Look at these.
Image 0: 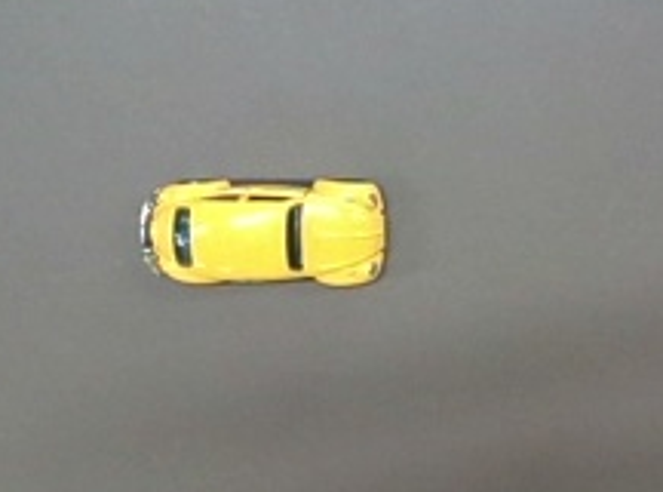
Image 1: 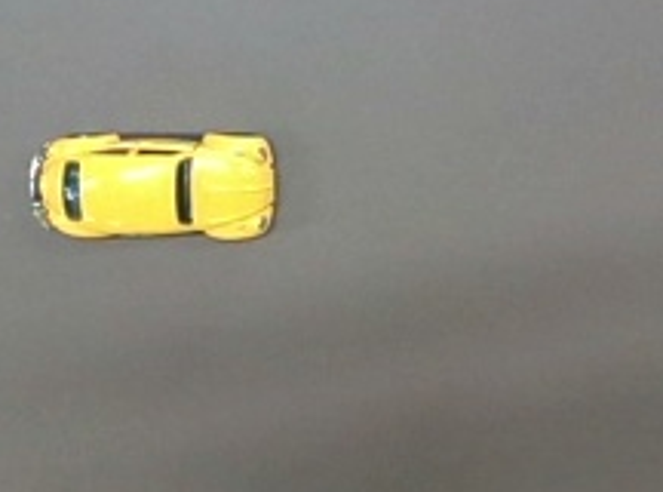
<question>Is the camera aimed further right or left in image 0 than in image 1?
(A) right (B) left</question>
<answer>B</answer>
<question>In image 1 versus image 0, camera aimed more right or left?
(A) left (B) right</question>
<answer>B</answer>
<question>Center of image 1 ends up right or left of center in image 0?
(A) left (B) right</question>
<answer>B</answer>
